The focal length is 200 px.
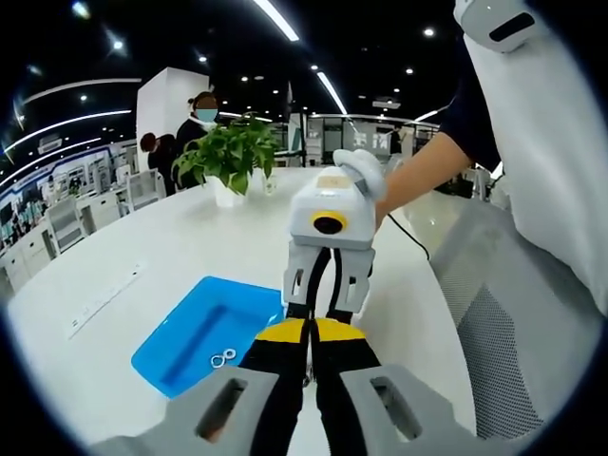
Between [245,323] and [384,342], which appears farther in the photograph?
[245,323]

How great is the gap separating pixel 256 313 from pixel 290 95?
205.2cm

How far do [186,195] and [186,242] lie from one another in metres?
0.677

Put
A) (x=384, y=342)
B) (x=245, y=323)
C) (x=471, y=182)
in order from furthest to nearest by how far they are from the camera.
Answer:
1. (x=471, y=182)
2. (x=245, y=323)
3. (x=384, y=342)

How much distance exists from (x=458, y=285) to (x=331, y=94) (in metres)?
5.433

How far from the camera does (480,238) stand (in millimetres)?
259

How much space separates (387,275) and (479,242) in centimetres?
18.8

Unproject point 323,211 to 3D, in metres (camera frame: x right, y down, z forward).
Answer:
(0.012, -0.013, 0.149)

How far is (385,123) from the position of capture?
4.822 m

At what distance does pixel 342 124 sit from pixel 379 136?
1.086m

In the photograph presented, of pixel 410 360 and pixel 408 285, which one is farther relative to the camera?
pixel 408 285

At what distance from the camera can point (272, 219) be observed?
0.582m

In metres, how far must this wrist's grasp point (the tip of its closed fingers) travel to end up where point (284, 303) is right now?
0.067

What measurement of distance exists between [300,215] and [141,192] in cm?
272.7

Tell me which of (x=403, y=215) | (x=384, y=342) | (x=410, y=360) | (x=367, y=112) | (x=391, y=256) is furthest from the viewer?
(x=367, y=112)

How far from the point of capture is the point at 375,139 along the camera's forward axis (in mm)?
4971

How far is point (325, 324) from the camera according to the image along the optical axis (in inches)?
3.95

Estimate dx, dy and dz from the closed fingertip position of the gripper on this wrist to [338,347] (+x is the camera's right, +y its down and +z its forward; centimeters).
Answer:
(1.0, -0.8, -4.1)

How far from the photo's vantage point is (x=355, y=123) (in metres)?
4.959

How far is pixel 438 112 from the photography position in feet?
13.579

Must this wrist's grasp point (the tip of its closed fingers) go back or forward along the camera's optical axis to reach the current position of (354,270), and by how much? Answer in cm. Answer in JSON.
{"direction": "forward", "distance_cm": 6.3}

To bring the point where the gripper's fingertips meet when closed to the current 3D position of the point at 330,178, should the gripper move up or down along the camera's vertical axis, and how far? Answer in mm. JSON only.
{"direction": "up", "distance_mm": 99}

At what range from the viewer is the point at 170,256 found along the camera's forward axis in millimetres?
384

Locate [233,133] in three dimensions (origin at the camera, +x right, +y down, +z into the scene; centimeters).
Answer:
(-25.7, -33.0, 60.3)

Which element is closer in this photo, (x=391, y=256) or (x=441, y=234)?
(x=391, y=256)

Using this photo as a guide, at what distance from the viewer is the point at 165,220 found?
1.957 ft

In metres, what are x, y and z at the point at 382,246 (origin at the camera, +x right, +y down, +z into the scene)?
(0.168, 0.039, 0.430)
